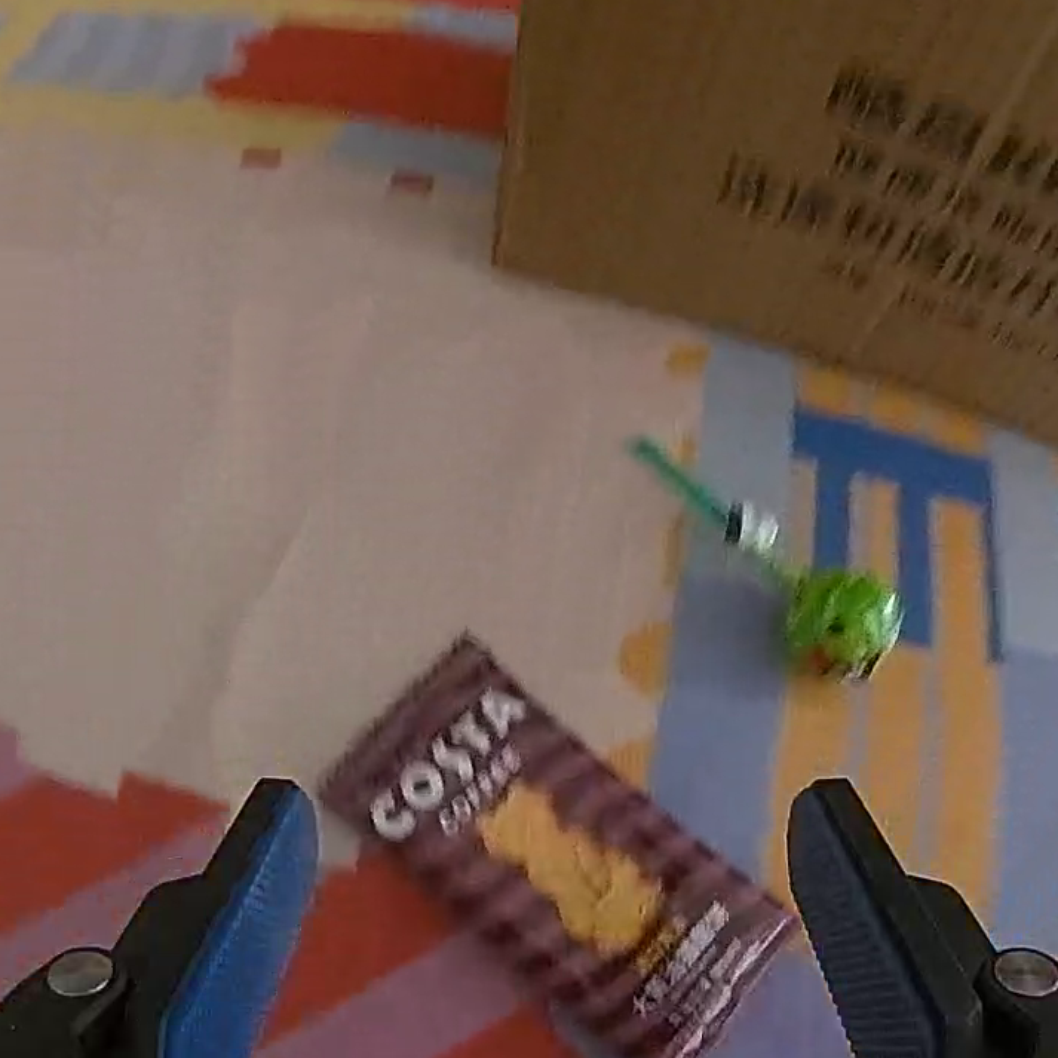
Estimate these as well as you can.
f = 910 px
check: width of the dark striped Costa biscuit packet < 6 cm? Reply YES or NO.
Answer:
YES
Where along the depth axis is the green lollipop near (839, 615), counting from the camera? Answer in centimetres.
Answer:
Approximately 18.3 cm.
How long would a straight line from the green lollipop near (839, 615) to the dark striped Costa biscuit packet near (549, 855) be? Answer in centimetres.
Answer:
I'd say 7.6 cm.
